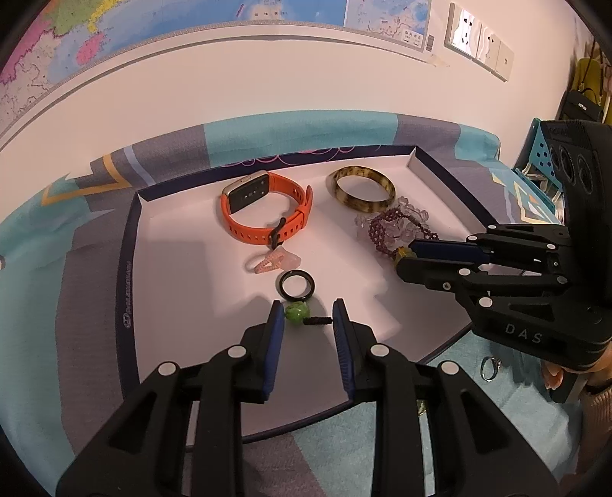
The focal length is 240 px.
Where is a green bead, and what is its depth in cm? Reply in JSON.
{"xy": [296, 311], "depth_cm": 12.9}
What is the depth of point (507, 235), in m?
0.126
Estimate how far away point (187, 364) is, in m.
0.109
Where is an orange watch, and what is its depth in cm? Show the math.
Position in the image: (243, 192)
Endpoints: (220, 195), (306, 222)
Span in pixels = sqrt((306 - 220)^2 + (222 - 195)^2) = 90 px
Actual span ≈ 6.8 cm
Depth = focal length * actual span / span in pixels = 240 * 6.8 / 90 = 18.1 cm
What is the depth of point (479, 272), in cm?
10.9
